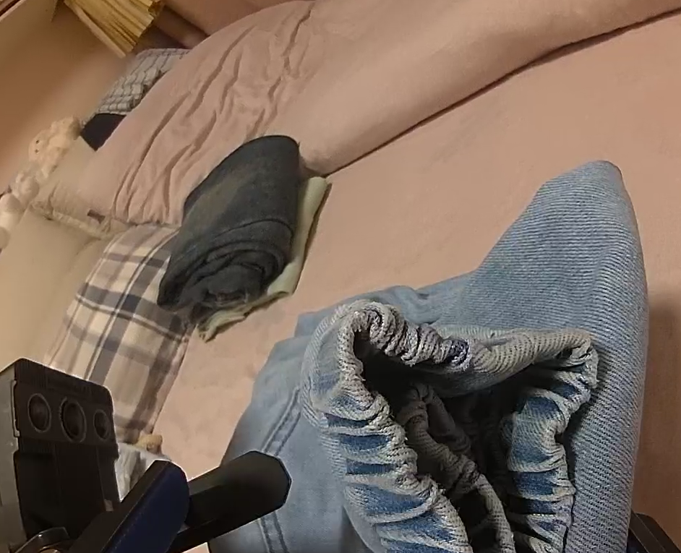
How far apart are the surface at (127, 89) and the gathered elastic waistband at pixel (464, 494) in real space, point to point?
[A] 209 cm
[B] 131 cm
B
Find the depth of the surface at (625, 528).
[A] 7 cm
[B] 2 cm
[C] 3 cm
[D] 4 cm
A
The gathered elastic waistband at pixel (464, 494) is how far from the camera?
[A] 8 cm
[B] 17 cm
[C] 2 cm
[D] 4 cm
A
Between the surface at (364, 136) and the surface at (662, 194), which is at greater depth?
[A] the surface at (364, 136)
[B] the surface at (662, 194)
A
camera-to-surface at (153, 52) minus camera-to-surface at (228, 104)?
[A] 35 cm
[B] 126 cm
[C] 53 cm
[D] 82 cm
A
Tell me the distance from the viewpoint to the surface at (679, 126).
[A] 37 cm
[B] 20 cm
B
